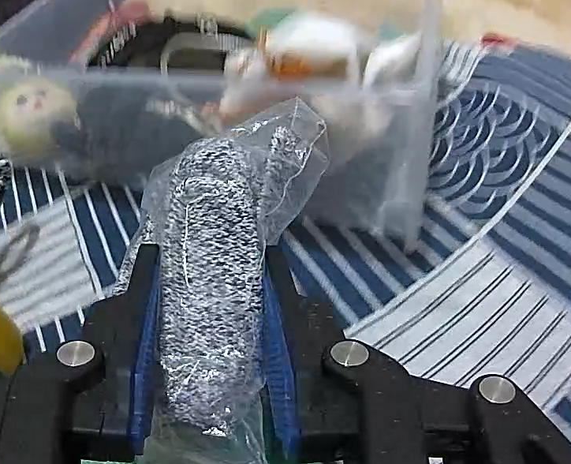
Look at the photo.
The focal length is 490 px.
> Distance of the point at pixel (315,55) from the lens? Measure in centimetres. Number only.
17.1
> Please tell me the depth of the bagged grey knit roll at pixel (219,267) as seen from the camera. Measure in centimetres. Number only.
11.4
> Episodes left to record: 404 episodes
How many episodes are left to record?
404 episodes
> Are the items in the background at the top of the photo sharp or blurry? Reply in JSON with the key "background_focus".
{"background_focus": "blurry"}
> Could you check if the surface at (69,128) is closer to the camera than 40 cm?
Yes.
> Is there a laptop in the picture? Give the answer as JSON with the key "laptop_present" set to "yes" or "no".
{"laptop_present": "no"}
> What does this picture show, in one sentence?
A black gripper with blue inner pads holds a speckled grey item in clear plastic wrapping, in front of a translucent bin of assorted things on a navy-and-white patterned cloth.
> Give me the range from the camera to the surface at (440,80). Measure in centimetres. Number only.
25.4
